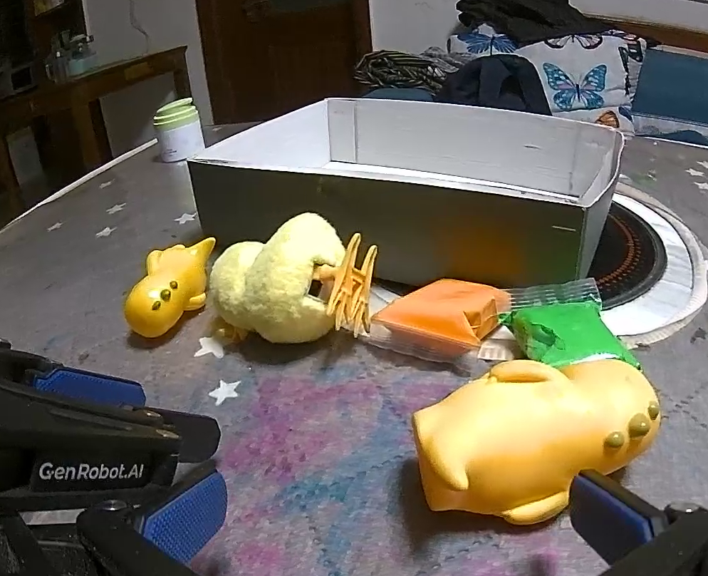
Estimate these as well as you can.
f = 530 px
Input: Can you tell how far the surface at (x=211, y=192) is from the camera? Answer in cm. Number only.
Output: 37.3
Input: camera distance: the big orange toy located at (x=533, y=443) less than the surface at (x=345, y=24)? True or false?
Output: true
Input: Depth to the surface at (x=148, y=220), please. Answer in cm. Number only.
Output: 48.7
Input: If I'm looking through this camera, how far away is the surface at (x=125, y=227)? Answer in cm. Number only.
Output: 48.1
